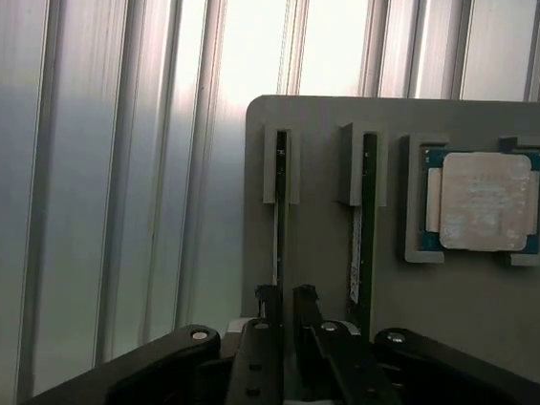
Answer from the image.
**how wide would u say the square silver CPU is
Options: 4.3 cm | 9.5 cm**
4.3 cm

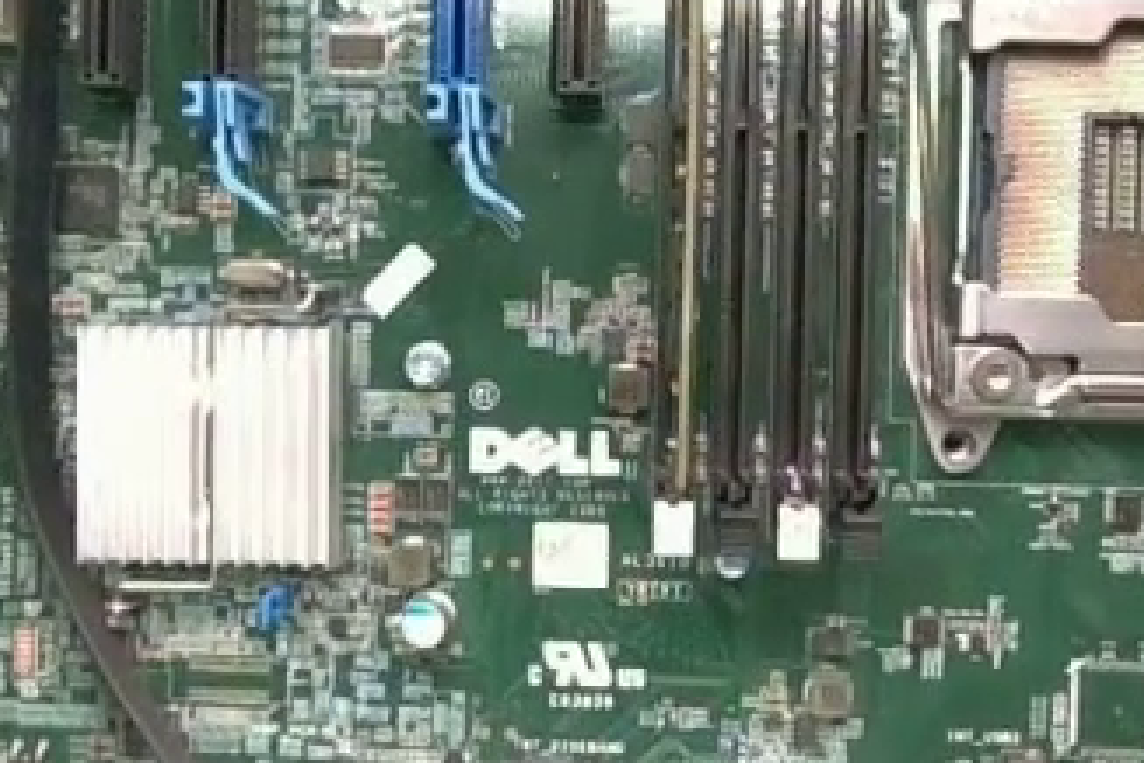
**how wide would u say the silver heatsink is
Options: 4.6 cm | 9.0 cm | 17.2 cm**
4.6 cm

